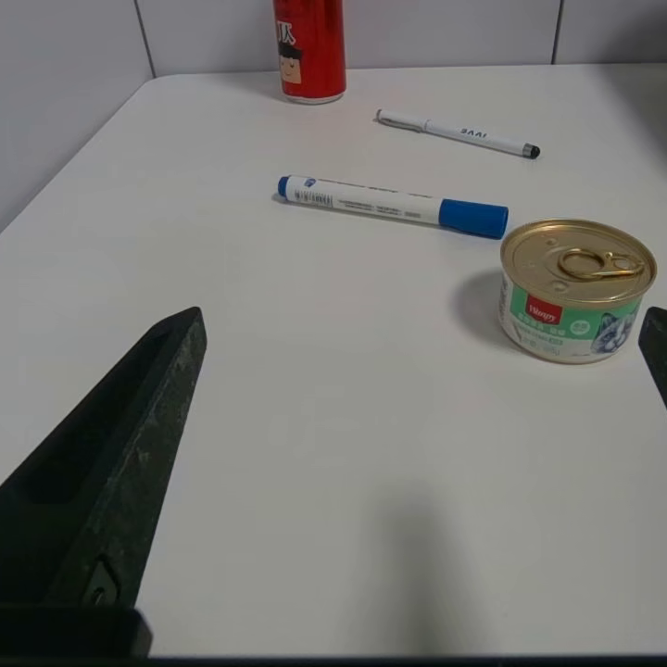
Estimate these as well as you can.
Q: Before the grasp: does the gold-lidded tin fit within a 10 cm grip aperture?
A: yes
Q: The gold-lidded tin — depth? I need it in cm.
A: That's 25.6 cm.
